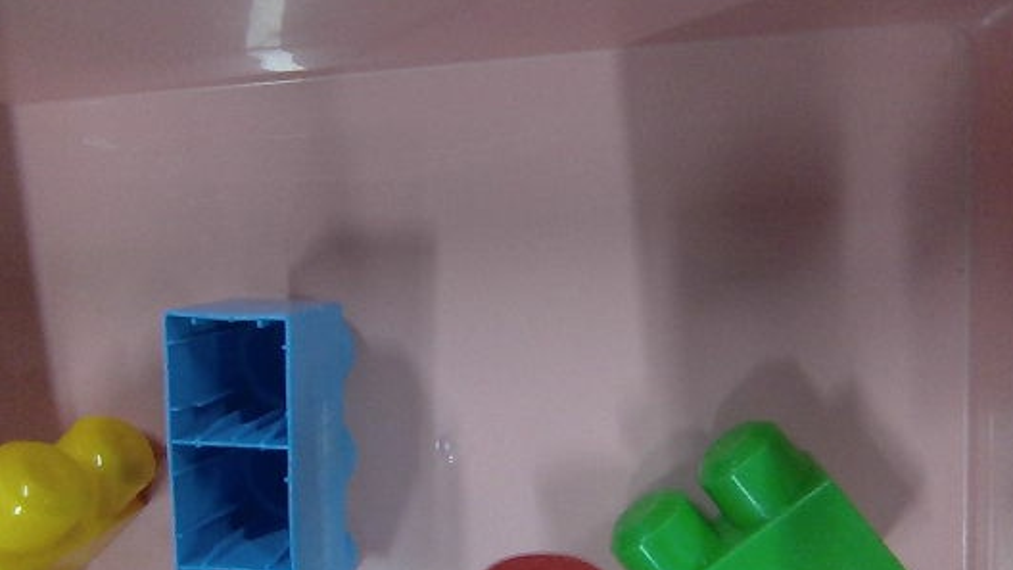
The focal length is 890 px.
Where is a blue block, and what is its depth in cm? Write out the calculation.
Location: (258, 444)
Edge pixels: (174, 497), (344, 494)
Span in the image = √((344 - 174)² + (497 - 494)²) = 170 px
True span ≈ 4.4 cm
Depth = focal length × true span / span in the image = 890 × 4.4 / 170 = 23.0 cm
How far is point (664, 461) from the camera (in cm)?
27.1
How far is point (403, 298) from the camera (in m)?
0.267
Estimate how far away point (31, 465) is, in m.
0.229
